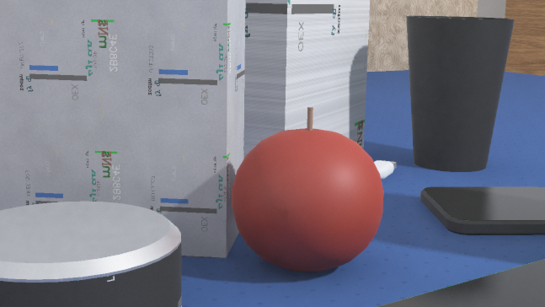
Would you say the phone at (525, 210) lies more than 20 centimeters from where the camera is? Yes
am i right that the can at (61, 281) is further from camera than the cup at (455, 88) No
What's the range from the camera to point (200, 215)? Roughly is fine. 36 centimeters
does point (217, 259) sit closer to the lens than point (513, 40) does Yes
